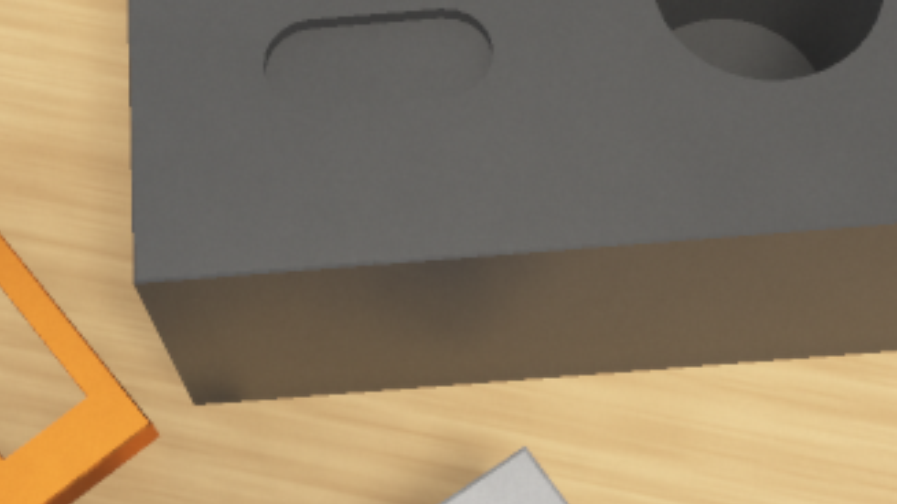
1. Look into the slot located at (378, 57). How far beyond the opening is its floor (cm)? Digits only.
0.3
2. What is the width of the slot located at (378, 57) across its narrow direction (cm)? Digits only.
1.7
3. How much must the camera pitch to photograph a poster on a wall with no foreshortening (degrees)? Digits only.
67
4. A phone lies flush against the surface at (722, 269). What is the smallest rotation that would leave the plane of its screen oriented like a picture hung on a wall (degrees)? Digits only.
0
